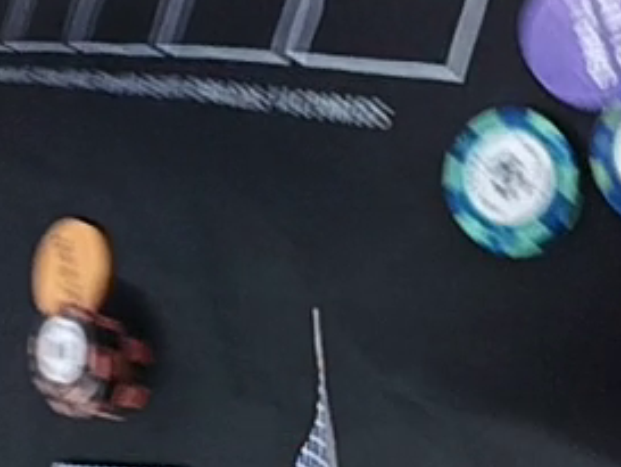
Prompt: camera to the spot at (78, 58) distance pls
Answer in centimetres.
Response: Approximately 37.9cm.

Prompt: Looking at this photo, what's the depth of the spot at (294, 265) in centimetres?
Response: Approximately 26.7cm.

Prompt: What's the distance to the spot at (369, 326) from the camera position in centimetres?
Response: Approximately 24.3cm.

